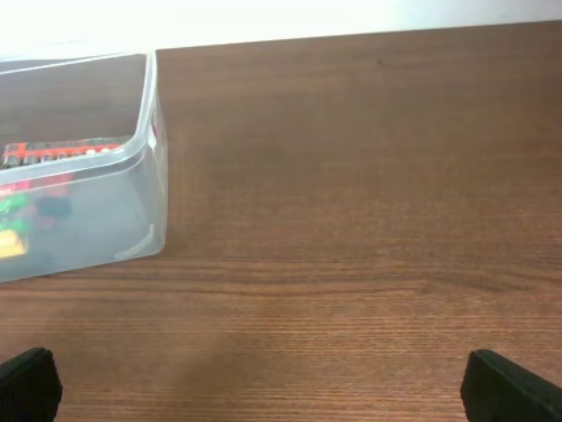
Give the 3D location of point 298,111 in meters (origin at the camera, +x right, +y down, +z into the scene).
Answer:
(0.018, -0.103, 0.440)

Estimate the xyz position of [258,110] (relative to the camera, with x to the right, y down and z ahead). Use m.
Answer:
(-0.024, -0.106, 0.445)

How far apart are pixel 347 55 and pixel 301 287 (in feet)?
1.152

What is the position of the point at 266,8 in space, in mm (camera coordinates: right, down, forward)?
(-20, -261, 546)

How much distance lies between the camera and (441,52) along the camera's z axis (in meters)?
0.514

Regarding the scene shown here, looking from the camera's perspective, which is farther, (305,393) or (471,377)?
(305,393)

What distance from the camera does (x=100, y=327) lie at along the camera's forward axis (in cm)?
26.5

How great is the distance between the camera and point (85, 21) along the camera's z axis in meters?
0.552

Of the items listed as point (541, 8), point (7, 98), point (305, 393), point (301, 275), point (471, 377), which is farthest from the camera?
point (541, 8)

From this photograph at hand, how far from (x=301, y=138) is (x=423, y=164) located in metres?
0.112

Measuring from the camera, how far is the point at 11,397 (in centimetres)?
7.5

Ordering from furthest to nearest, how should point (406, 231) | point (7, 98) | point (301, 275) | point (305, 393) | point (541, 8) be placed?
point (541, 8) > point (7, 98) > point (406, 231) > point (301, 275) > point (305, 393)

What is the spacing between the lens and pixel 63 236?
272mm

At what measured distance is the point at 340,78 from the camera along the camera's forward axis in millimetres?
483

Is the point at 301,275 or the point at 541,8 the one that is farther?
the point at 541,8

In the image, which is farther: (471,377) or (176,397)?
(176,397)

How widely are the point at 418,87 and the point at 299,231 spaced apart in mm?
242

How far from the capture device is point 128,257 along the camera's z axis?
30.2cm

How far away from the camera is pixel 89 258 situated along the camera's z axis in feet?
0.964

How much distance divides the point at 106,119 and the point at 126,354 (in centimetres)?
24.3

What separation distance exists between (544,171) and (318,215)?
18.9 centimetres

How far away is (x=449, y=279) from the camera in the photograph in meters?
0.279

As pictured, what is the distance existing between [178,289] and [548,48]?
1.641 ft
